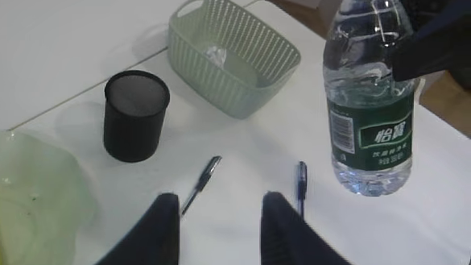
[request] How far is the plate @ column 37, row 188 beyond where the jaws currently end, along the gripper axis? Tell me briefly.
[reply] About 0.324 meters, forward only.
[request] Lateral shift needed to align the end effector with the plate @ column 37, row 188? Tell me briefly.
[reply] Best guess: 0.222 meters to the left.
